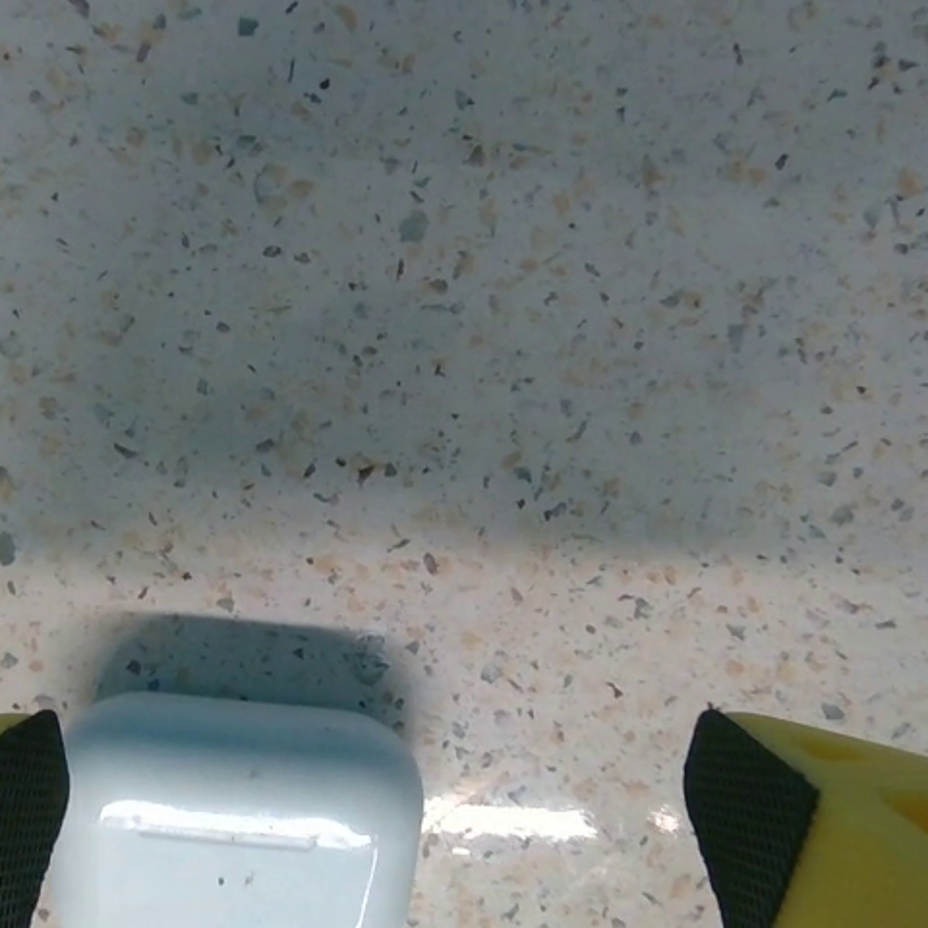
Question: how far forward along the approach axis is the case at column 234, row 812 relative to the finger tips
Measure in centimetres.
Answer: About 1.0 cm

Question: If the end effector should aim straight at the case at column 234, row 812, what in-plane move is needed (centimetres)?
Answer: 2.0 cm to the left and 2.2 cm down

